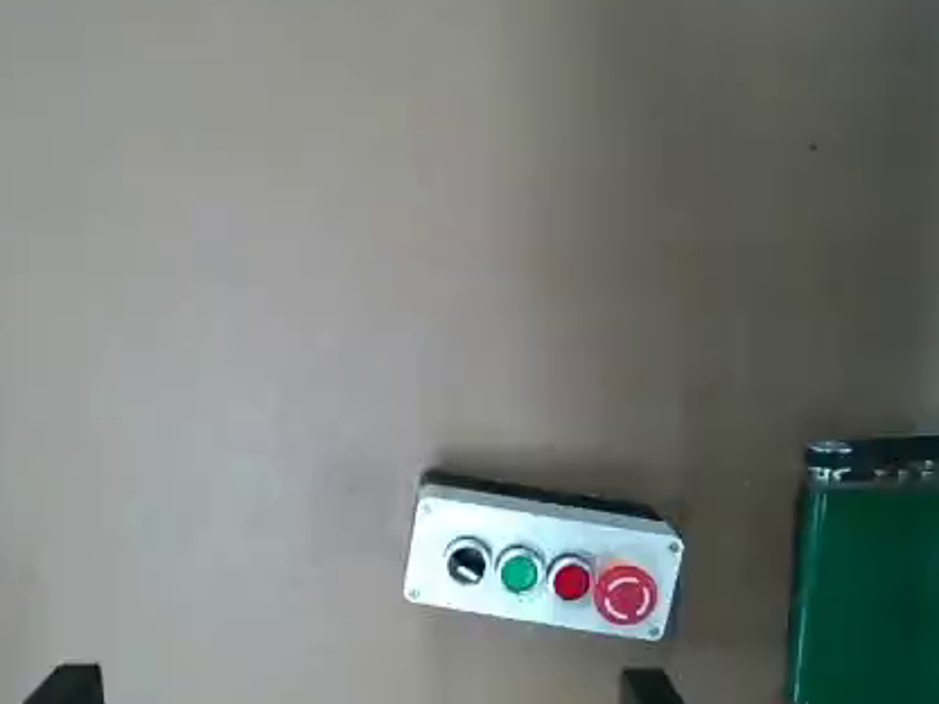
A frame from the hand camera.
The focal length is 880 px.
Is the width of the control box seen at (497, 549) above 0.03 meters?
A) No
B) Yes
B
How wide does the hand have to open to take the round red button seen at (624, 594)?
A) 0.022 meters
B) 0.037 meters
B
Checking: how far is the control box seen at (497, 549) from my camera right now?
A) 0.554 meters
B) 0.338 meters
A
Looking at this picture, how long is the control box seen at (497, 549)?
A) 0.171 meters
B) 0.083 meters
A
